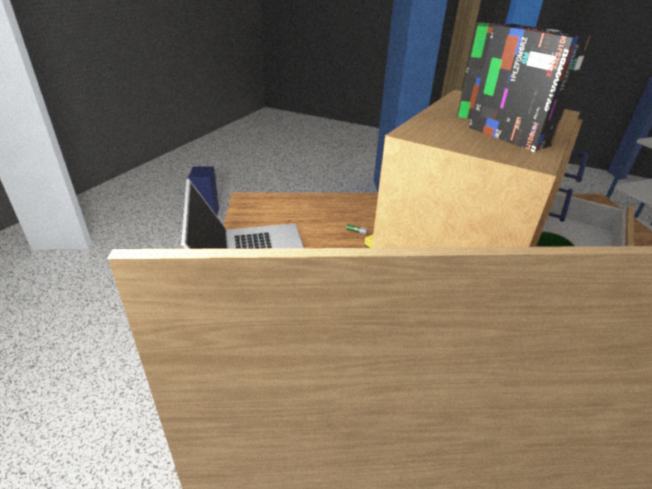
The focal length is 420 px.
If I'm looking through this camera, how far away is the box @ column 527, row 83 in millimetres? Reply in plain English.
The camera sees the box @ column 527, row 83 at a depth of 773 mm.
How far is the spot at pixel column 499, row 195 from me, looking through this camera in millimetres? Reply in plain English.
The spot at pixel column 499, row 195 appears at a camera distance of 779 mm.
How far does the camera sit from the spot at pixel column 534, row 16 in millimetres? Reply in plain English.
The spot at pixel column 534, row 16 is at a depth of 2097 mm.
which is nearer, the spot at pixel column 224, row 239 or the spot at pixel column 70, row 346
Reply in plain English.
Between the spot at pixel column 224, row 239 and the spot at pixel column 70, row 346, the one that comes first in depth is the spot at pixel column 224, row 239.
depth from camera for the spot at pixel column 287, row 244
Give it in millimetres. Reply in plain English.
In camera coordinates, the spot at pixel column 287, row 244 has a depth of 1324 mm.
Quick check: how far is the spot at pixel column 499, row 195 from the box @ column 527, row 83 in millimetres? Reply in plain English.
Taking depth into account, the spot at pixel column 499, row 195 and the box @ column 527, row 83 are 213 mm apart.
Looking at this photo, what's the depth of the spot at pixel column 420, row 184 in millimetres? Reply in plain English.
The spot at pixel column 420, row 184 lies at roughly 854 mm from the camera.
